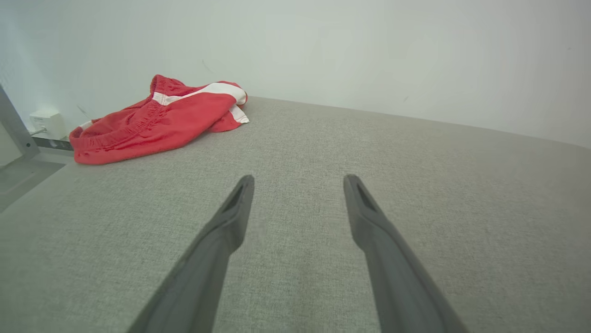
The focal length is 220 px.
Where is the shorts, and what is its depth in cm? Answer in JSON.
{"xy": [157, 120], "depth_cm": 32.2}
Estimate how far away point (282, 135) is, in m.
0.335
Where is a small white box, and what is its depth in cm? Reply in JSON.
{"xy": [46, 123], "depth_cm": 71.4}
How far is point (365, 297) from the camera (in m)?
0.177
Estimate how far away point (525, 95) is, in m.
0.585
